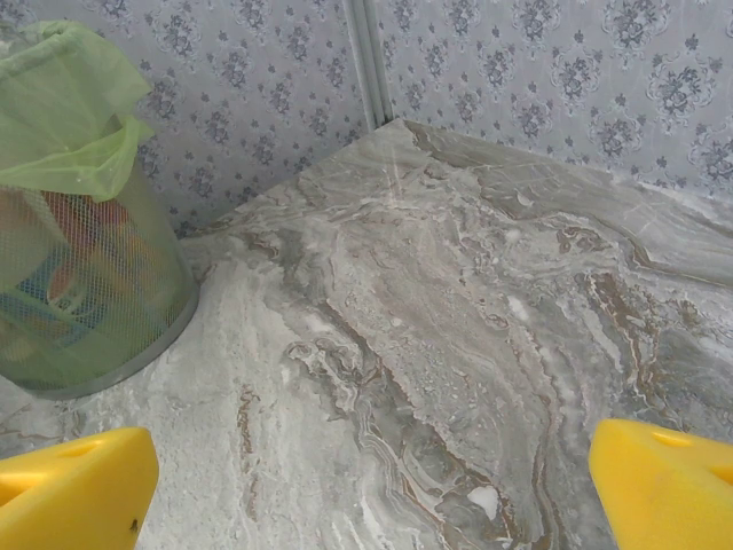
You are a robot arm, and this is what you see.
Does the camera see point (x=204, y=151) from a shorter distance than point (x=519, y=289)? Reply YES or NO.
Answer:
NO
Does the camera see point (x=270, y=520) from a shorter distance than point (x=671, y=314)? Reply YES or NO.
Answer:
YES
